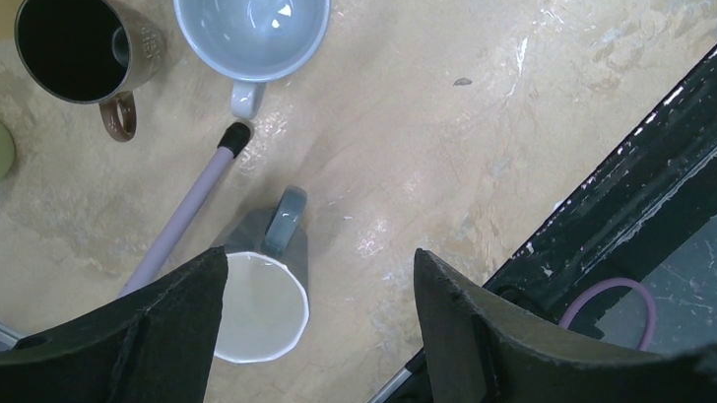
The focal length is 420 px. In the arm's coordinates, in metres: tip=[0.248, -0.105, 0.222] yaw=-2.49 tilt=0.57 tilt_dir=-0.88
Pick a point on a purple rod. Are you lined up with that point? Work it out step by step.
Purple rod: pixel (189, 215)
Spot straight below the gripper: (337, 147)
Error right in the picture ≈ -0.102 m
Error up in the picture ≈ -0.035 m
Picture right, in the arm's axes = (cos(yaw), sin(yaw)) = (cos(-2.49), sin(-2.49)) = (-0.795, -0.606)
Picture up, in the arm's axes = (-sin(yaw), cos(yaw)) = (0.606, -0.795)
Move = error right × picture right + error up × picture up = -0.102 × (-0.795, -0.606) + (-0.035) × (0.606, -0.795) = (0.060, 0.090) m
Target = tip + move = (0.248, -0.105) + (0.060, 0.090) = (0.308, -0.015) m
Length of the move = √(0.060² + 0.090²) = 0.108 m
Lined up (within 0.02 m)? 0.108 ≥ 0.02, so no
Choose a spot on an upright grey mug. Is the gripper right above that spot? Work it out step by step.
Upright grey mug: pixel (258, 303)
Spot straight below the gripper: (337, 147)
Error right in the picture ≈ -0.049 m
Error up in the picture ≈ -0.086 m
Picture right, in the arm's axes = (cos(yaw), sin(yaw)) = (cos(-2.49), sin(-2.49)) = (-0.795, -0.606)
Picture up, in the arm's axes = (-sin(yaw), cos(yaw)) = (0.606, -0.795)
Move = error right × picture right + error up × picture up = -0.049 × (-0.795, -0.606) + (-0.086) × (0.606, -0.795) = (-0.013, 0.098) m
Target = tip + move = (0.248, -0.105) + (-0.013, 0.098) = (0.235, -0.007) m
Length of the move = √((-0.013)² + 0.098²) = 0.099 m
Lined up (within 0.02 m)? 0.099 ≥ 0.02, so no
